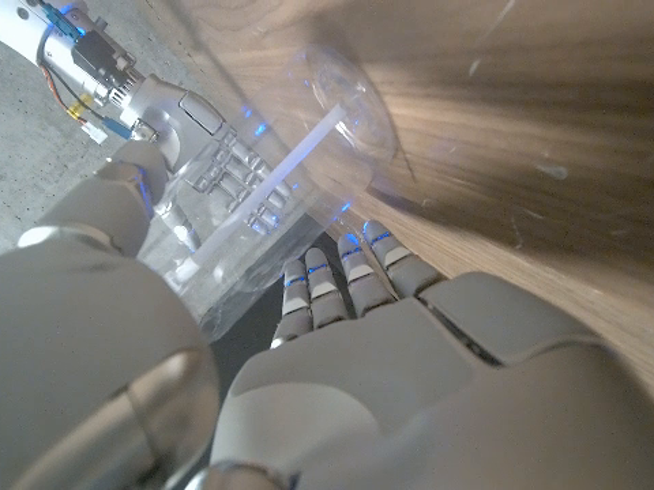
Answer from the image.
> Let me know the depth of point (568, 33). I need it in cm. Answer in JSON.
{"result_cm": 6.3}
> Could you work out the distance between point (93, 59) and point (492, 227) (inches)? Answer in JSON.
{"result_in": 13.5}
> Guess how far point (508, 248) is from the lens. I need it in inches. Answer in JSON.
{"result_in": 5.5}
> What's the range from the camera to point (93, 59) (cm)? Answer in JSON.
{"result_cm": 27.1}
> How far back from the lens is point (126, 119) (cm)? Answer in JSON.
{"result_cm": 31.8}
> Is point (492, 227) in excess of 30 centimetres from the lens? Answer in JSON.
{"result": false}
